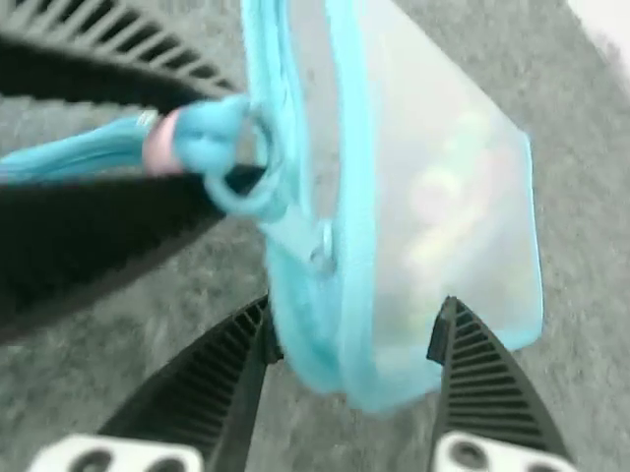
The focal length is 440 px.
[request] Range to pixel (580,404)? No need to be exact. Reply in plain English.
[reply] 0.28 meters or so.
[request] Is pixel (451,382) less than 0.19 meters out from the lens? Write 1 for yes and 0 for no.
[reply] 1
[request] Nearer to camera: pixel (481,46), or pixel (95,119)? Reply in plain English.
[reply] Closer: pixel (95,119)
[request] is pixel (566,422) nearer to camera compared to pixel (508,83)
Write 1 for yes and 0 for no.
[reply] 1
